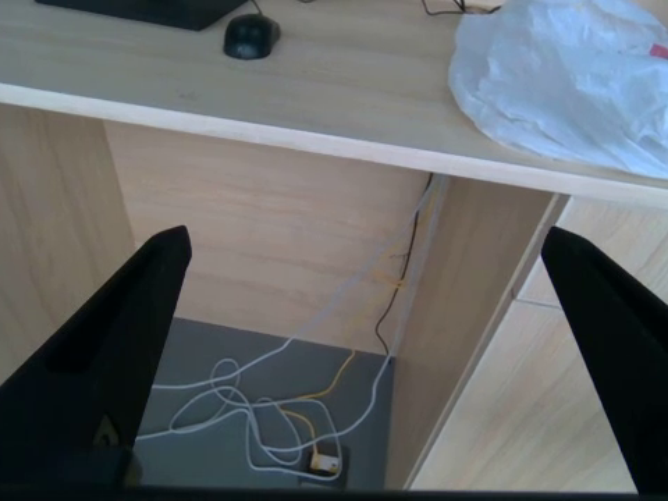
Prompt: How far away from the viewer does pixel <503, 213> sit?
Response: 0.55 m

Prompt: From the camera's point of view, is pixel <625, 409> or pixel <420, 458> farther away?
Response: pixel <420, 458>

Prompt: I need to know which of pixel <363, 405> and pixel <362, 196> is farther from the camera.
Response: pixel <363, 405>

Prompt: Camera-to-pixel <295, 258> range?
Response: 1.13 m

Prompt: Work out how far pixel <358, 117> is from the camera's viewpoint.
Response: 0.41 m

